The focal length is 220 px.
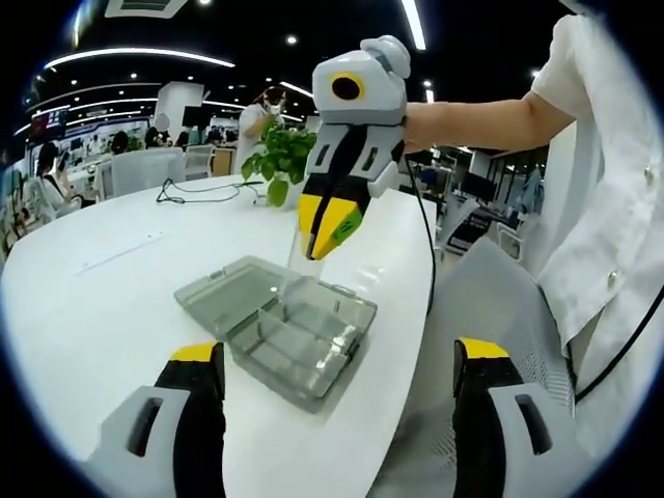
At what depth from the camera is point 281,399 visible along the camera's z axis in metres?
0.177

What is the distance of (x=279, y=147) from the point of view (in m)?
0.639

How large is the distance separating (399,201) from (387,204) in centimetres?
25.5

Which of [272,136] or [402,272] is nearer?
[402,272]

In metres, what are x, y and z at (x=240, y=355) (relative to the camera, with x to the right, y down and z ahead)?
(-0.093, 0.103, 0.177)

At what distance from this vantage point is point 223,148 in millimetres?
3928

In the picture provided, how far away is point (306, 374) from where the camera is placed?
0.699 feet

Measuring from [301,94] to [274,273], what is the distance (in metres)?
5.633

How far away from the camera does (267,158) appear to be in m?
0.633

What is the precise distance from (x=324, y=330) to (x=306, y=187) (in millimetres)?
194

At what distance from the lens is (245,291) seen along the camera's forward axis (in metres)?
0.290

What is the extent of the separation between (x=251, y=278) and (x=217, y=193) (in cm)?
65.3

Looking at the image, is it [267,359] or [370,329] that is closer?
[267,359]

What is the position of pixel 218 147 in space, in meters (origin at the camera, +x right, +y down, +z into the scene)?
(-2.581, -2.188, 3.905)

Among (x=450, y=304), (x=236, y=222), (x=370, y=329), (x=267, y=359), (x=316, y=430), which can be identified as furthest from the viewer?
(x=236, y=222)

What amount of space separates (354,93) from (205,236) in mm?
456

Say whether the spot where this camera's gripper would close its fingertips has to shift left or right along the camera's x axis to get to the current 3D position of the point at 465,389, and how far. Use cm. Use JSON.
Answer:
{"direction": "right", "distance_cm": 5.0}

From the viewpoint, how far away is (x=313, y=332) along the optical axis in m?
0.273

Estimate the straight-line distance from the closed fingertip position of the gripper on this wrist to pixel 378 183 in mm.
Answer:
118

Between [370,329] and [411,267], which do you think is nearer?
[370,329]

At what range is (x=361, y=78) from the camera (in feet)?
0.411

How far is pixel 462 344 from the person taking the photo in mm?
93

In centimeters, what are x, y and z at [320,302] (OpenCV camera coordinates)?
(-2.4, 8.0, 31.3)

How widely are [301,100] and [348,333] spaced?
579.9 cm

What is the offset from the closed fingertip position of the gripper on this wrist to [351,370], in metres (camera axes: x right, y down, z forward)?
(0.014, 0.087, 0.113)

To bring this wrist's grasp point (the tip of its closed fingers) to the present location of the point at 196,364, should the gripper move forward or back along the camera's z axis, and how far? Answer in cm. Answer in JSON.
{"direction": "back", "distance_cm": 4.5}

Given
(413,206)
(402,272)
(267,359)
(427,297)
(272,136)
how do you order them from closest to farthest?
(267,359)
(427,297)
(402,272)
(272,136)
(413,206)
